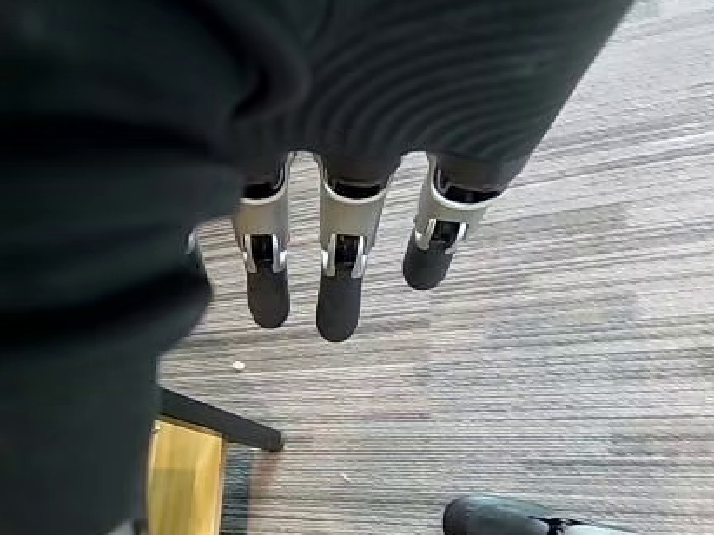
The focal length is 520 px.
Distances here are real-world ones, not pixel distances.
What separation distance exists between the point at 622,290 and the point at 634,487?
0.198 meters

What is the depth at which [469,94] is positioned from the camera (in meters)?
0.074

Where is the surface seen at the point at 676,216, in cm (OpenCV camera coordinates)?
(33.0, -4.9, 60.1)

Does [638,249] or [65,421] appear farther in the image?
[638,249]

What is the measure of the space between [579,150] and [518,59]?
651 millimetres

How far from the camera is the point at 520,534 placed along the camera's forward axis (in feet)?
1.589

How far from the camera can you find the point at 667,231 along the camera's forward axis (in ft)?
1.955

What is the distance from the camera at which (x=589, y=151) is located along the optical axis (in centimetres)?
66.2

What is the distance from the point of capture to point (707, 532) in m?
0.475

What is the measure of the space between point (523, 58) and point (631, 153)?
0.649 m

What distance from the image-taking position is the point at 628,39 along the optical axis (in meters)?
0.709

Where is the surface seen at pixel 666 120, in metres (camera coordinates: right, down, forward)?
(0.337, -0.157, 0.650)

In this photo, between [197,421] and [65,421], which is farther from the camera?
[197,421]

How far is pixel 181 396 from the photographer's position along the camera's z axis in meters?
0.454

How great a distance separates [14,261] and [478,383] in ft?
1.905

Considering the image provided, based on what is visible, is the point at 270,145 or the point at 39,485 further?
the point at 270,145

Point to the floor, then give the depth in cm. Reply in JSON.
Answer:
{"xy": [593, 343], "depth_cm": 56.9}

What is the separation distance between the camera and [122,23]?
0.134ft
